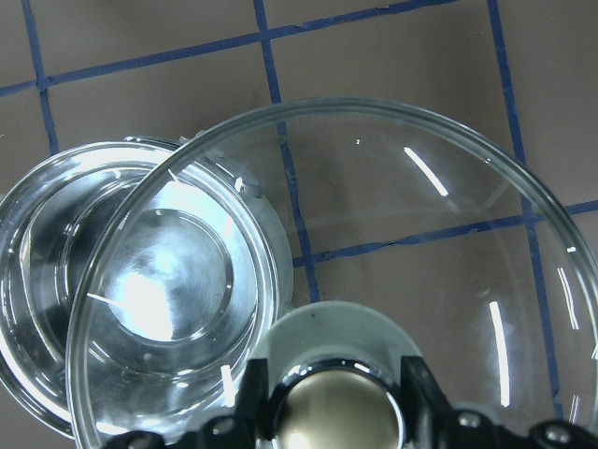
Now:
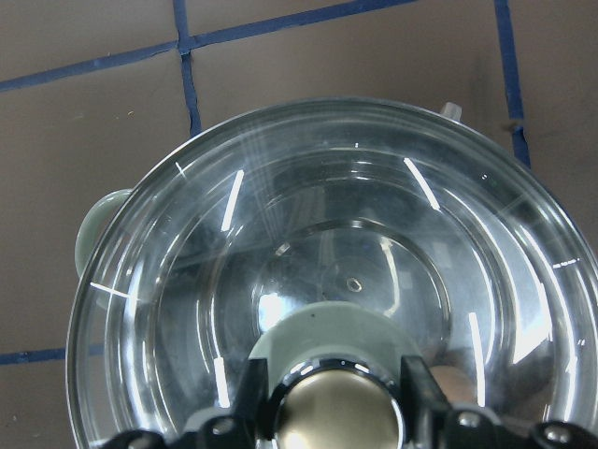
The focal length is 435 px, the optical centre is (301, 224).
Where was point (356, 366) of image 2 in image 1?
moved
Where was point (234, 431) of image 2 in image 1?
on the gripper
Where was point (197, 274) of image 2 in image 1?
[41, 251]
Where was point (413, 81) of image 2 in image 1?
[211, 109]
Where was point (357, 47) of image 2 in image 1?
[170, 85]
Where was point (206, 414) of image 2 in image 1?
on the gripper
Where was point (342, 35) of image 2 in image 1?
[159, 76]
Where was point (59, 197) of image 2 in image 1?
out of view
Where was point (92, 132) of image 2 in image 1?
out of view
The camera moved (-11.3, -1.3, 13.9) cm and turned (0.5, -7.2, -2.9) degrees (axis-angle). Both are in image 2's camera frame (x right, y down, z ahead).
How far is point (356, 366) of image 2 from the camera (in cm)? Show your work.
Match in image 1: it moved, so can't triangulate
Depth ≈ 14.2 cm
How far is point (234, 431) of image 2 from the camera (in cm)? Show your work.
Match in image 1: it moves with the camera, so can't triangulate
Depth ≈ 10.8 cm
